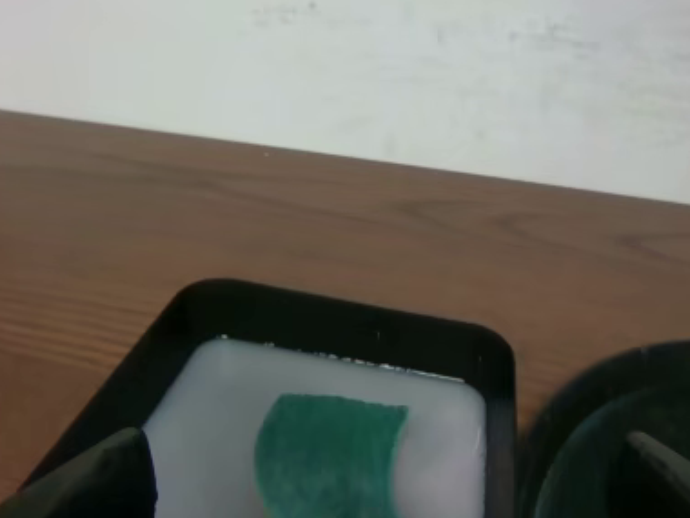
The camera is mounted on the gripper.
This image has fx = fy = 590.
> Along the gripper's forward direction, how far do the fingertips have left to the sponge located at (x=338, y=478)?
Approximately 0.108m.
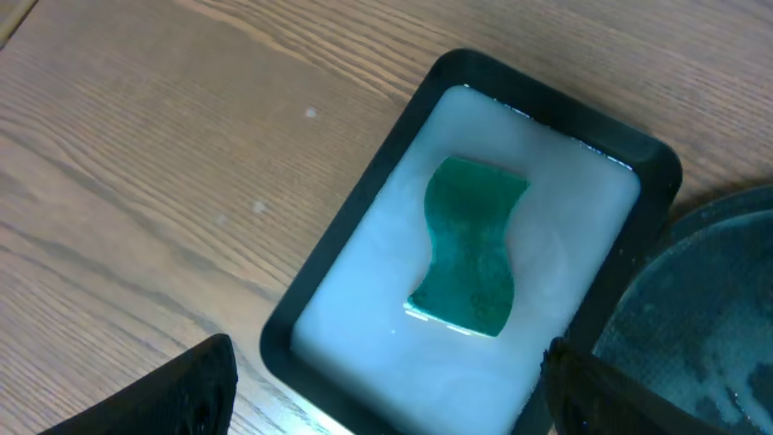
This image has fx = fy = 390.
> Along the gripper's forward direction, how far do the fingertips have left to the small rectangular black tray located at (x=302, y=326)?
Approximately 0.157m.
